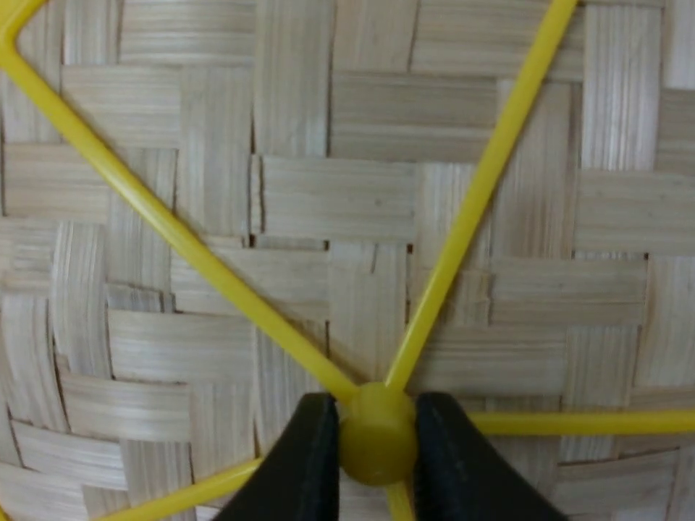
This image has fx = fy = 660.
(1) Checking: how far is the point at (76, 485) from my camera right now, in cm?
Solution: ~13.5 centimeters
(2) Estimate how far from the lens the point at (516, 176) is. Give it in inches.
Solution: ~4.6 inches
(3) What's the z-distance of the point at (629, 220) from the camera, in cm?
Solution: ~11.8 centimeters
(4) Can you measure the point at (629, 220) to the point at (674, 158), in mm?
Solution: ~14 millimeters
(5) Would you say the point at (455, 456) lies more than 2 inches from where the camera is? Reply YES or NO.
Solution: YES
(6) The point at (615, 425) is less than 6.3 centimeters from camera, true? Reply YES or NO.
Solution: NO
